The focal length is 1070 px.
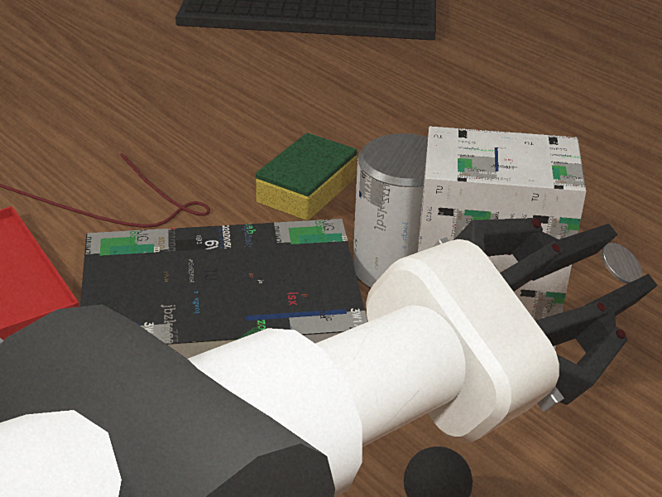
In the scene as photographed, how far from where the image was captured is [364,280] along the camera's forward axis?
0.848 m

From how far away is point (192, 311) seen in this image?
30.77 inches

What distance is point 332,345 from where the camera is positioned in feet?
1.283

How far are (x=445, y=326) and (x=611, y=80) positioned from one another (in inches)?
31.94

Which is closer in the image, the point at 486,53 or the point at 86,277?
the point at 86,277

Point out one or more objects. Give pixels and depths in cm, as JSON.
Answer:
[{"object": "coin", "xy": [621, 262], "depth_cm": 53.9}, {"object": "sponge", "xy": [306, 176], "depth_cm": 92.6}, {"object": "book", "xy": [226, 281], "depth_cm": 81.1}]

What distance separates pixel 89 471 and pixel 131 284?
526mm

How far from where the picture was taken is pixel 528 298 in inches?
28.12

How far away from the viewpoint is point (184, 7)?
1.252m

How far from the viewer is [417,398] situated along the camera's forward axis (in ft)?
1.313

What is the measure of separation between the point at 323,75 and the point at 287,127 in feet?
0.387

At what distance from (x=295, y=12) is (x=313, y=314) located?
0.560m

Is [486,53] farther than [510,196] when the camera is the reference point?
Yes

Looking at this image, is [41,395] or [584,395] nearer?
[41,395]

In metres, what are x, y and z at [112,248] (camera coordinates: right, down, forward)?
(-0.173, 0.000, 0.841)

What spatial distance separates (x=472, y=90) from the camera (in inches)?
44.50

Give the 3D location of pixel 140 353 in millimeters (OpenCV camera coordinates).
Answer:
(-59, 32, 331)

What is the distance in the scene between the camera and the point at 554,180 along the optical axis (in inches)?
26.32
